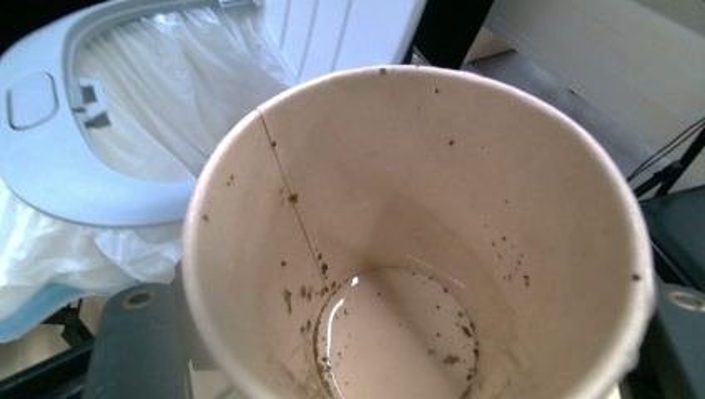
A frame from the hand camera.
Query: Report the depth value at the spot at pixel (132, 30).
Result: 0.245 m
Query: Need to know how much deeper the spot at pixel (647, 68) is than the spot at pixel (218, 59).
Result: 0.946 m
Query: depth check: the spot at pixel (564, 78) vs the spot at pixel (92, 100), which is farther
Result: the spot at pixel (564, 78)
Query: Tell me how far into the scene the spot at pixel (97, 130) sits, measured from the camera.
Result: 0.183 m
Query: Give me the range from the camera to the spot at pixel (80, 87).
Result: 0.189 m
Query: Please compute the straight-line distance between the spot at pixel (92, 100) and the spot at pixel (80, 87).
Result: 0.012 m
